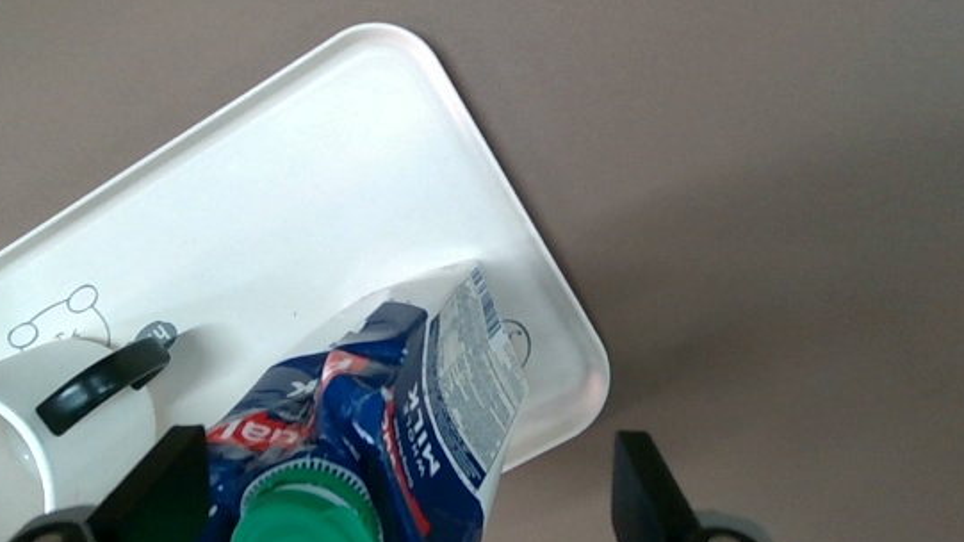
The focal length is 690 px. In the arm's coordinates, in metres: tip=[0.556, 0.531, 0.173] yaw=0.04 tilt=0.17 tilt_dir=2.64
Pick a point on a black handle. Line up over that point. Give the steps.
Black handle: at (143, 359)
Where the gripper would land: (423, 436)
Error right in the image ≈ -0.156 m
Error up in the image ≈ -0.017 m, ignoring height (the point only appears above the landing spot because of the viewpoint)
Image right, in the arm's axes = (cos(yaw), sin(yaw)) = (cos(0.04), sin(0.04)) = (0.999, 0.040)
Image up, in the arm's axes = (-sin(yaw), cos(yaw)) = (-0.040, 0.999)
Move = error right * image right + error up * image up = -0.156 * (0.999, 0.040) + (-0.017) * (-0.040, 0.999) = (-0.155, -0.023) m
Goal = tip + move = (0.556, 0.531) + (-0.155, -0.023) = (0.401, 0.508) m
Distance to move = sqrt((-0.155)^2 + (-0.023)^2) = 0.157 m
Lined up already (within 0.02 m)? 0.157 >= 0.02, so no
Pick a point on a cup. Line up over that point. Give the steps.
Cup: at (32, 434)
Where the gripper would land: (423, 436)
Error right in the image ≈ -0.179 m
Error up in the image ≈ -0.038 m
Image right, in the arm's axes = (cos(yaw), sin(yaw)) = (cos(0.04), sin(0.04)) = (0.999, 0.040)
Image up, in the arm's axes = (-sin(yaw), cos(yaw)) = (-0.040, 0.999)
Move = error right * image right + error up * image up = -0.179 * (0.999, 0.040) + (-0.038) * (-0.040, 0.999) = (-0.177, -0.045) m
Goal = tip + move = (0.556, 0.531) + (-0.177, -0.045) = (0.379, 0.486) m
Distance to move = sqrt((-0.177)^2 + (-0.045)^2) = 0.183 m
Lined up already (within 0.02 m)? 0.183 >= 0.02, so no
